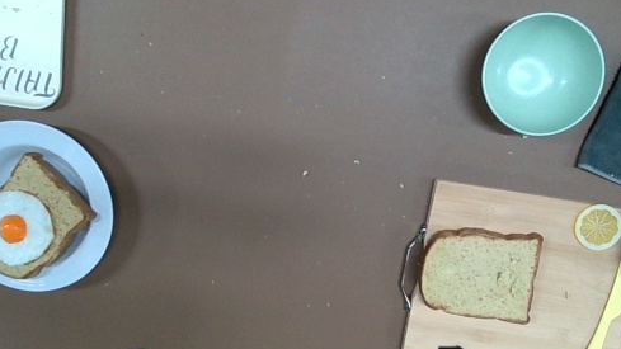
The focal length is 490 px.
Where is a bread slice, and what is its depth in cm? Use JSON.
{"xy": [480, 270], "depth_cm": 60.3}
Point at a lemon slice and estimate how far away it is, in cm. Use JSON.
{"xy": [598, 225], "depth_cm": 60.3}
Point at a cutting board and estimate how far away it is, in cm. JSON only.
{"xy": [545, 347], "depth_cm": 63.5}
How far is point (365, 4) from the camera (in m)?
0.584
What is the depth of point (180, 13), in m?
0.596
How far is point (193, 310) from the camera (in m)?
0.659
